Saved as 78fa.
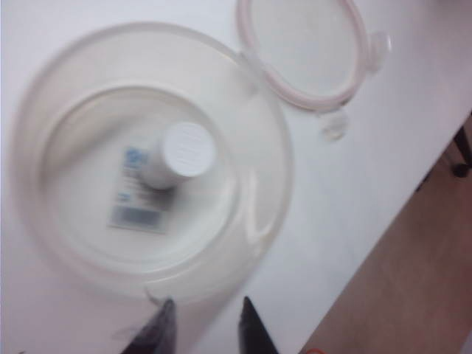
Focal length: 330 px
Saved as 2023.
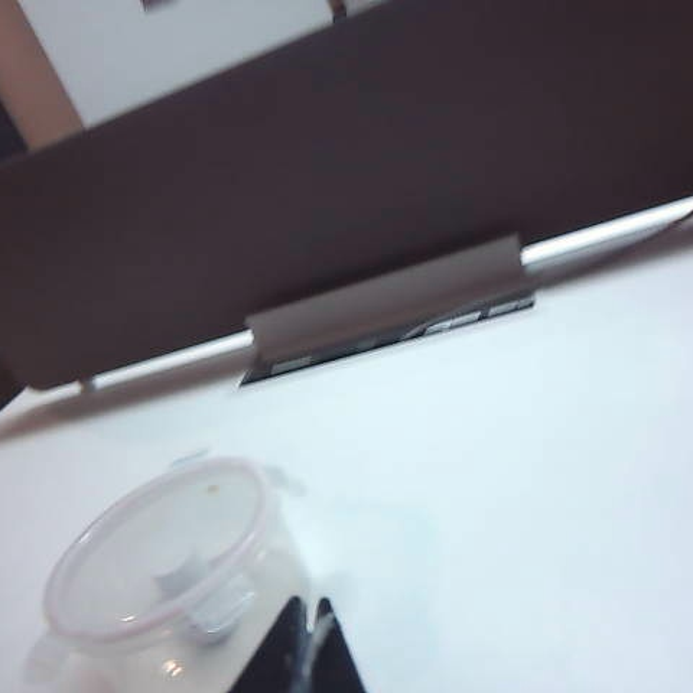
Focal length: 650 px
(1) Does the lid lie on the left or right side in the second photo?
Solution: left
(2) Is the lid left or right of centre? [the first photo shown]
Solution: right
